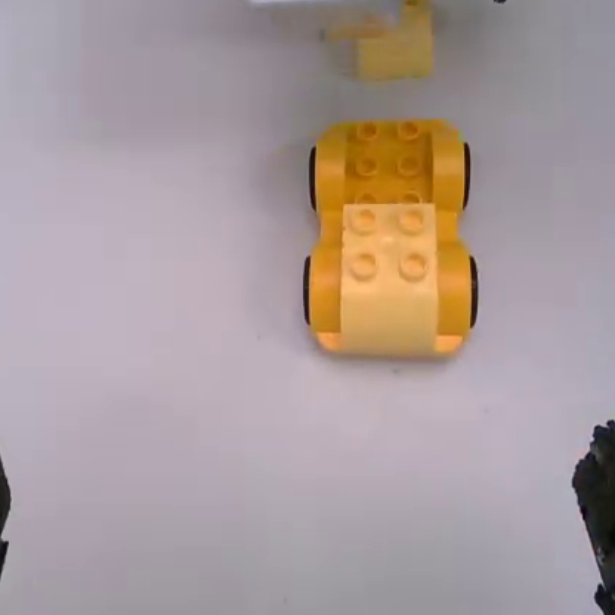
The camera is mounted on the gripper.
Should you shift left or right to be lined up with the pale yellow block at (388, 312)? Right, I think.
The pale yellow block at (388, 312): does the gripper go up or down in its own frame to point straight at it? It's down.
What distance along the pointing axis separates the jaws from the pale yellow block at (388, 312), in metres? Looks like 0.096 m.
